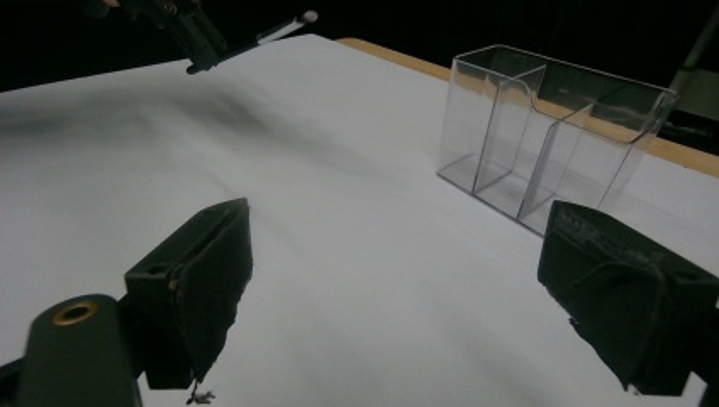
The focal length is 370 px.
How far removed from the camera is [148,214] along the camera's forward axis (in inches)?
11.09

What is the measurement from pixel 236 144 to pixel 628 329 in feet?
1.159

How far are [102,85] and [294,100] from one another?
0.262 metres

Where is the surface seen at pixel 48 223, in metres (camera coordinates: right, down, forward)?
(-0.232, 0.015, 0.273)

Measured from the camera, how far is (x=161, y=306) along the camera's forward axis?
62mm

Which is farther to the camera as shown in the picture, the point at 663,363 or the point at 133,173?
the point at 133,173

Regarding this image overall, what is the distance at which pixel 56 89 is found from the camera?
474 millimetres

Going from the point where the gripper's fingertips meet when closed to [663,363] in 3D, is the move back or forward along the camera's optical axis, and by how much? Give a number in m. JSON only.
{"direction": "back", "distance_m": 0.050}

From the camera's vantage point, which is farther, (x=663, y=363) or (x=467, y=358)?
(x=467, y=358)

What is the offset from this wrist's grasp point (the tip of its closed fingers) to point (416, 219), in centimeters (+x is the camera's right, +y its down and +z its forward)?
(3.5, 0.6, 16.8)

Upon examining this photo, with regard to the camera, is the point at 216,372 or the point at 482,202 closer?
the point at 216,372

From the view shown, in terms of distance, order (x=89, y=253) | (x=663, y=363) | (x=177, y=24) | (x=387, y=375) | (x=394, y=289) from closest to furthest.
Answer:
(x=663, y=363), (x=387, y=375), (x=394, y=289), (x=89, y=253), (x=177, y=24)

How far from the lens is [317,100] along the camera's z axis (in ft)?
1.478

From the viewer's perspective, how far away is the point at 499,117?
254 mm

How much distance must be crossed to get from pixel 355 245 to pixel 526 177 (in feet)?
0.421

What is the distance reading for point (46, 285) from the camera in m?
0.228

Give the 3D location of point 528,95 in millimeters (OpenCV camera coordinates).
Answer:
(107, -68, 232)

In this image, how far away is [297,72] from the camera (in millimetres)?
526

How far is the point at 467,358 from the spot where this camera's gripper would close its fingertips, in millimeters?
120

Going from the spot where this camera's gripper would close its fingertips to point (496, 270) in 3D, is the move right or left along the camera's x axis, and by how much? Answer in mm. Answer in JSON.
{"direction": "right", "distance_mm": 81}

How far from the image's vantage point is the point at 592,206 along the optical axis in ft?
0.749

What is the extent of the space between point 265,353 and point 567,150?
0.212m

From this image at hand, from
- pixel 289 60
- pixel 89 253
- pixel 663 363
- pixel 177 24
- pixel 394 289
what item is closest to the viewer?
pixel 663 363

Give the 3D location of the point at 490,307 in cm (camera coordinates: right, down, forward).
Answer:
(7.8, 6.2, 21.8)

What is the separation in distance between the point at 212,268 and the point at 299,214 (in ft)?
0.693

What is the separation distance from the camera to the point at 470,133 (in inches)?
11.00

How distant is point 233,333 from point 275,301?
0.097ft
